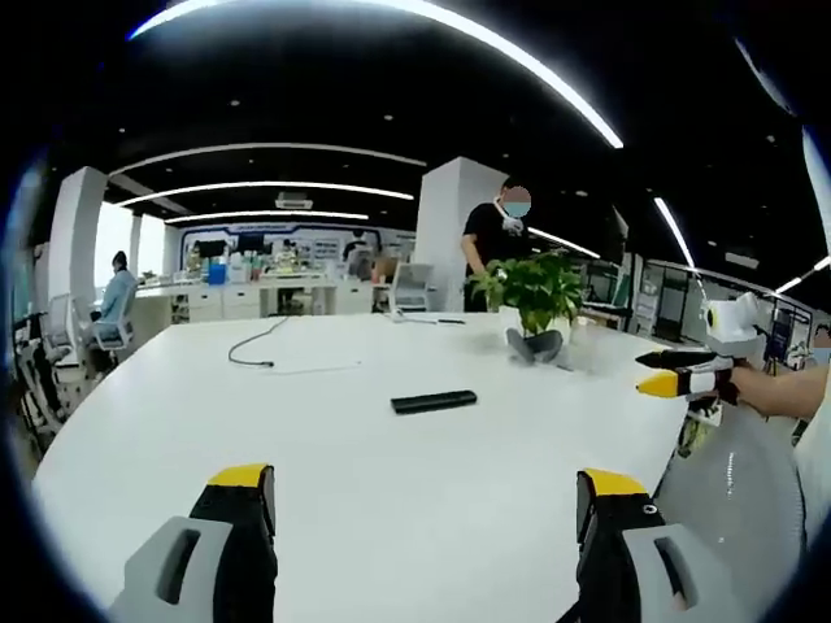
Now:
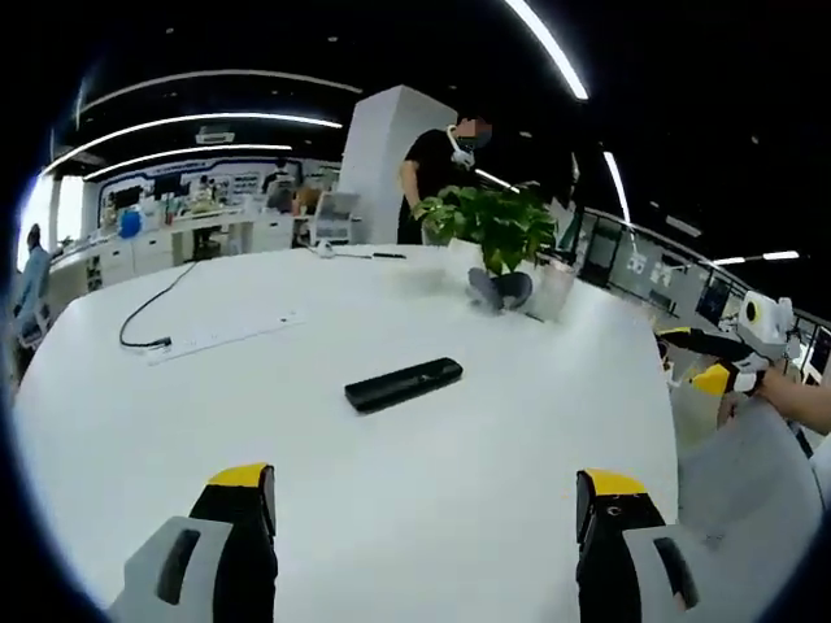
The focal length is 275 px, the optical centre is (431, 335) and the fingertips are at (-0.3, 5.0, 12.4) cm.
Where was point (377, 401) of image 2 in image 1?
[413, 408]
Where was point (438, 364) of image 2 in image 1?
[462, 393]
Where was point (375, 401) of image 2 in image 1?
[412, 408]
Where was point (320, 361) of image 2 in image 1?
[379, 390]
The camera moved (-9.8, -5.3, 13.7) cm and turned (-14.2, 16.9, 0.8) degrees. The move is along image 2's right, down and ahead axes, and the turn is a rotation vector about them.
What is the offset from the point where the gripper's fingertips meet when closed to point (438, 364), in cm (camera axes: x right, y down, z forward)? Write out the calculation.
In image 1: (462, 393)
Lens distortion: small
Without the rotation = (462, 393) rotated by (14.2, -16.9, -0.8) degrees = (380, 324)
Shift in x = 380 - 438 = -58 px
Pixels from centre = 380 - 431 = -51 px
Depth = (focal length × move right - pixels from centre × move ahead) / shift = (275 × (-9.8) - (-51) × 13.7) / (-58) = (-2695 - (-698.7)) / (-58) = -1996.3 / (-58) = 34.4 cm
Right of the camera = (x - centre x) × depth / focal length = (438 - 431) × 34.4 / 275 = 0.9 cm
Down from the camera = (y - centre y) × depth / focal length = (364 - 335) × 34.4 / 275 = 3.6 cm
From the fingertips = (right, down, depth) - fingertips = (0.9, 3.6, 34.4) - (-0.3, 5.0, 12.4) = (1.2, -1.4, 22.0) cm
Would closing now pinch that exact spot? no
